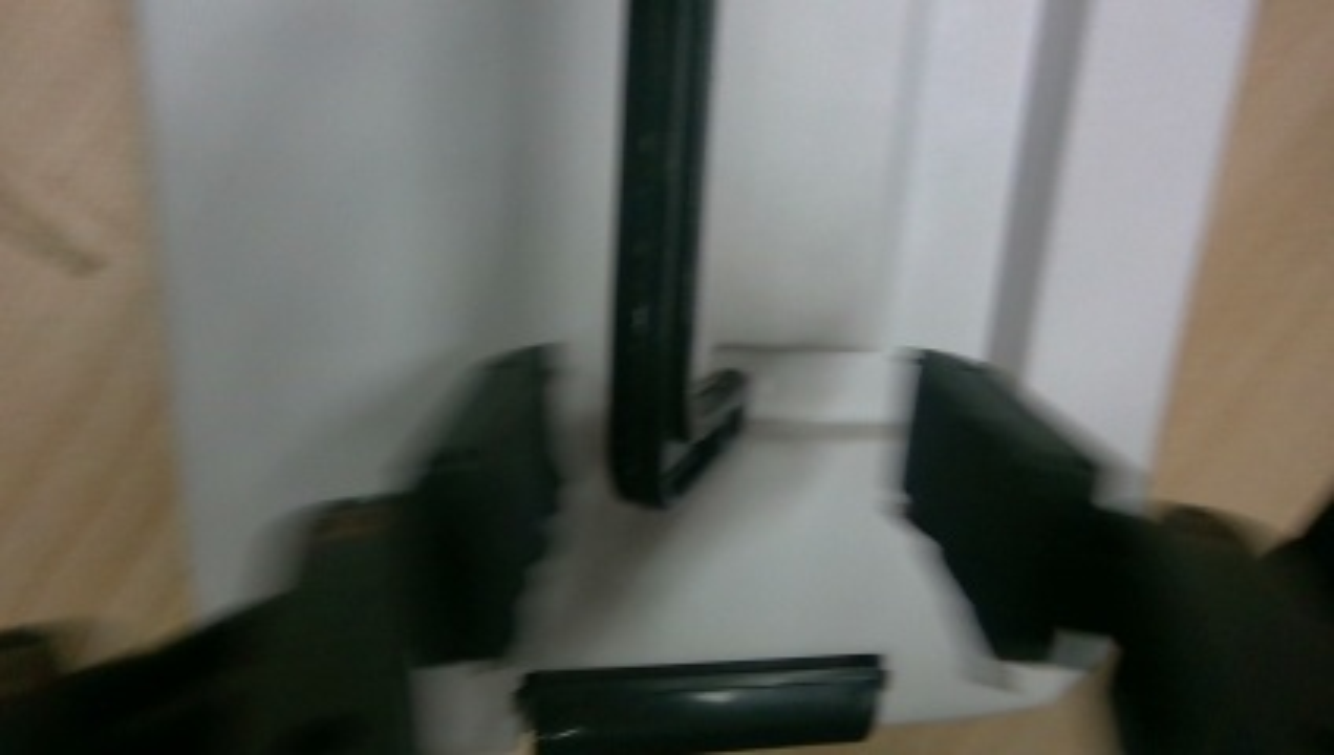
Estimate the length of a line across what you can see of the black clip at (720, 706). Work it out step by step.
Real size ~ 7.0 cm
Edges: (527, 716), (879, 698)
Size in pixels = sqrt((879 - 527)**2 + (716 - 698)**2) = 352 px
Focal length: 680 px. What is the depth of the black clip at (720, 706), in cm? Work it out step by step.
Distance from the camera = focal length * real size / size in pixels = 680 * 7.0 / 352 = 13.5 cm
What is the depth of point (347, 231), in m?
0.109
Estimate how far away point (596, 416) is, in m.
0.110
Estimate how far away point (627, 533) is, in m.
0.128
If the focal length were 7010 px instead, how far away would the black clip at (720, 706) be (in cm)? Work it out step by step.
Distance from the camera = focal length * real size / size in pixels = 7010 * 7.0 / 352 = 139.4 cm
